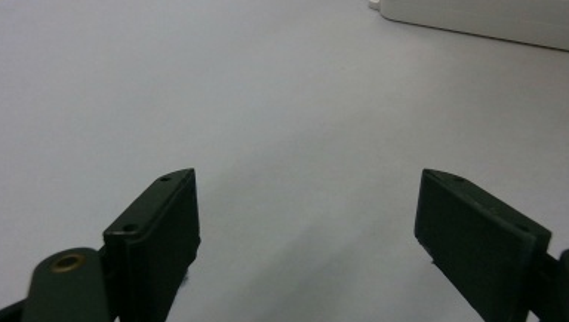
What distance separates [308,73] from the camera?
201 millimetres

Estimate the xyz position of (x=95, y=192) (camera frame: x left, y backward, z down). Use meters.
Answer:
(0.100, -0.167, 0.016)

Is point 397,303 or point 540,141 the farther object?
point 540,141

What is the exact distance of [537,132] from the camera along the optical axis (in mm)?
158

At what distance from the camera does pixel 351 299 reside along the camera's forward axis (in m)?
0.125

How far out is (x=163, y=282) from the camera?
0.072 metres

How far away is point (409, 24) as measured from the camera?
217mm

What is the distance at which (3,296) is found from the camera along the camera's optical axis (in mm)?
139

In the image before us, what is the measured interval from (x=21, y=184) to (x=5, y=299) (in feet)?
0.213

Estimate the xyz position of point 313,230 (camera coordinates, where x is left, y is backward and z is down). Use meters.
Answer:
(-0.013, -0.143, 0.031)

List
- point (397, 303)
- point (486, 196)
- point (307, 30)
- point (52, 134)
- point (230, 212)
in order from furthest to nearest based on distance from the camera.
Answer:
point (307, 30) → point (52, 134) → point (230, 212) → point (397, 303) → point (486, 196)

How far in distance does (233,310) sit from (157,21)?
227mm

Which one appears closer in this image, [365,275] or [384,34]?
[365,275]

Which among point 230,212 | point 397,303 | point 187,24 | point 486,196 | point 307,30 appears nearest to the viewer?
point 486,196

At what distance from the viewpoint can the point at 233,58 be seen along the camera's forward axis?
0.218m

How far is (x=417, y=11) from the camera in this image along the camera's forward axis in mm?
206

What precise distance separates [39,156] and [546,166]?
0.873 feet

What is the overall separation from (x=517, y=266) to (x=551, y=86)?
6.18 inches

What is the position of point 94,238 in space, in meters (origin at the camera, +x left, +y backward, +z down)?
(0.091, -0.152, 0.037)

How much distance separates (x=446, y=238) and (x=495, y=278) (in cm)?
1.6

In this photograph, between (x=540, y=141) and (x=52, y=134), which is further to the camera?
(x=52, y=134)

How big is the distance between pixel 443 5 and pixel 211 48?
0.152 metres

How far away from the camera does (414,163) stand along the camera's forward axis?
0.156 meters
